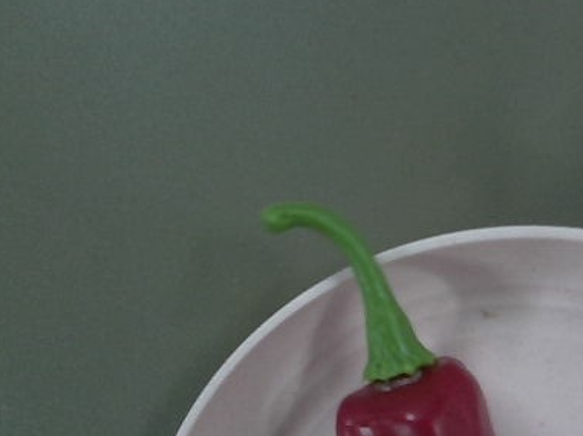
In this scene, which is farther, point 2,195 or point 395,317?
point 2,195

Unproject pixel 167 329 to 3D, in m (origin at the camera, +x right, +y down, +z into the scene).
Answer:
(-0.039, 0.035, 0.223)

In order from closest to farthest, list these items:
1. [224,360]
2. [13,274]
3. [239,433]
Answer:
[239,433], [224,360], [13,274]

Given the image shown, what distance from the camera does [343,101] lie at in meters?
0.215

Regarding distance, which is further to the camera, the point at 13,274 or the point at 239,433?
the point at 13,274

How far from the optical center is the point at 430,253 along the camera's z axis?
0.575ft

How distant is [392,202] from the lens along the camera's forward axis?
20.8cm

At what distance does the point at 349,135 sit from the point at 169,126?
0.059 m

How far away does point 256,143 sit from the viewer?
0.725 feet

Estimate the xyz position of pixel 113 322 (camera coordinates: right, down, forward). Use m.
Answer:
(-0.056, 0.033, 0.228)

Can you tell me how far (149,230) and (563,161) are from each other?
0.417ft

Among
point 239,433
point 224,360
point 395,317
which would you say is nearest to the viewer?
point 395,317

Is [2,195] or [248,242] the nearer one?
[248,242]

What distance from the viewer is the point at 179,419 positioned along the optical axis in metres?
0.220

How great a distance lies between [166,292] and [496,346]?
0.334 ft

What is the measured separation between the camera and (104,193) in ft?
0.765

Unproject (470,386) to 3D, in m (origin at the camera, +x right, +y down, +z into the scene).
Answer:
(0.042, 0.040, 0.164)

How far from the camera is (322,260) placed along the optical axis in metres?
0.212

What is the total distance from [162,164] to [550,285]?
0.123m

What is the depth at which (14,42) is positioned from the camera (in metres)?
0.247

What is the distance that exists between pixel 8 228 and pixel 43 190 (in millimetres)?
18

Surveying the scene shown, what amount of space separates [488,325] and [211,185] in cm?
9.4

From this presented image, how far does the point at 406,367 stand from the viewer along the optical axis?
0.167 meters
